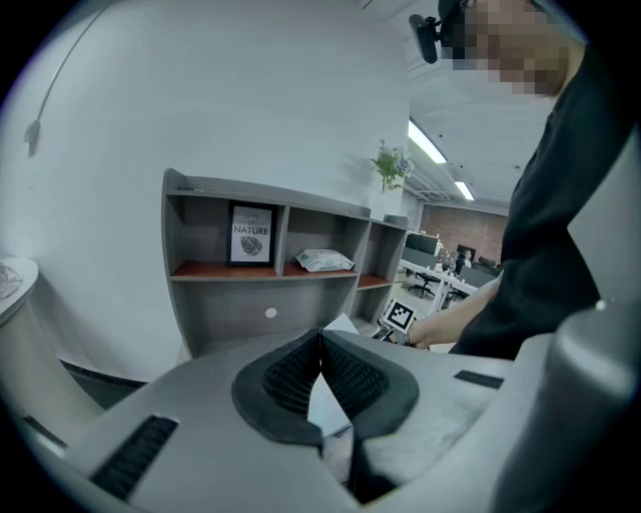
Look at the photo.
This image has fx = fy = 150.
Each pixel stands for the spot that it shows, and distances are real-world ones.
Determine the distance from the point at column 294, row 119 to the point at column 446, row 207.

554.9 cm

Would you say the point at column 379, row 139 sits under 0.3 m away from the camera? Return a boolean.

false

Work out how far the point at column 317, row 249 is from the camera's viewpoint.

59.5 cm

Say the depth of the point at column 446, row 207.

395.1 cm

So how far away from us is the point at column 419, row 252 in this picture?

246.0 cm

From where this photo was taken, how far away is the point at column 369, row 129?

55.7 cm

